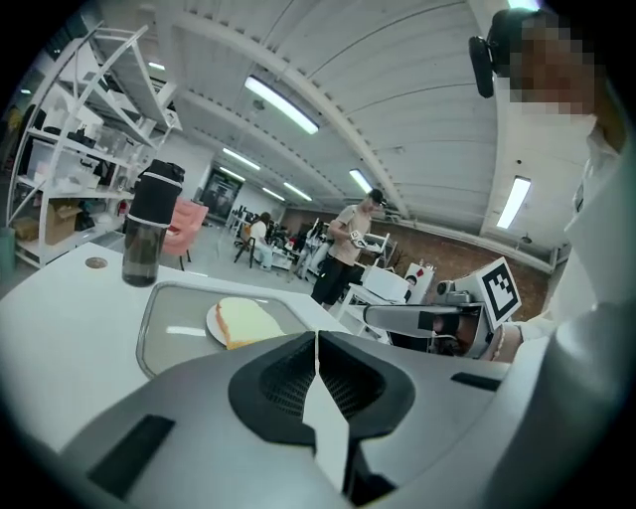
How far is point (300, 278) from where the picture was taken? 403.1 cm
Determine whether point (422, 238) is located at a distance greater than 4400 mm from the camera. No
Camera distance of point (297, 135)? 260.5 cm
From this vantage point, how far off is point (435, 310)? 12.6 cm
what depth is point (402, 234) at 373.4 cm
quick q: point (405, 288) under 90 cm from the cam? No
